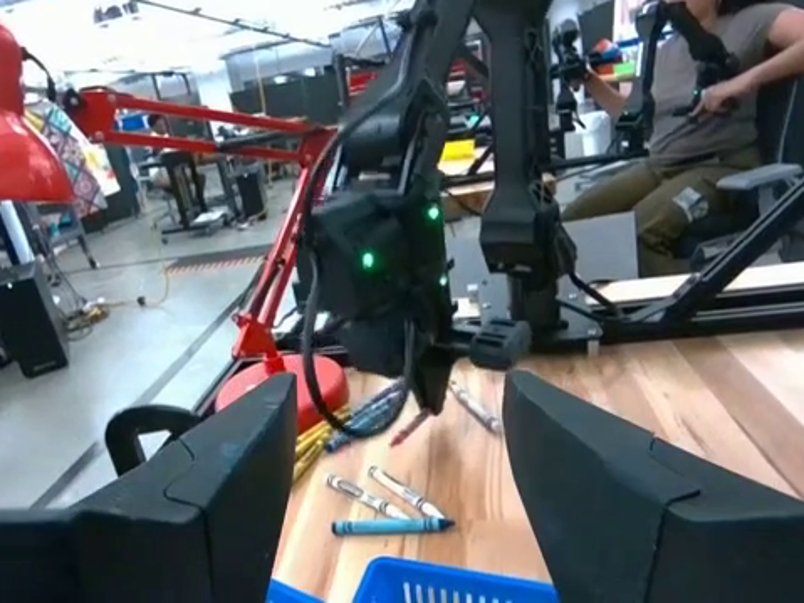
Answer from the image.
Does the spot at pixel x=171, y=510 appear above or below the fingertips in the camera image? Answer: Below
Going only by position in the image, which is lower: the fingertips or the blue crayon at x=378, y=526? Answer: The blue crayon at x=378, y=526
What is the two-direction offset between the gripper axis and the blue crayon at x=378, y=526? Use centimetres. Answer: 0.7 cm to the right, then 23.8 cm down
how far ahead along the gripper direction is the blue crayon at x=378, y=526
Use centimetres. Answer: Around 22.8 cm
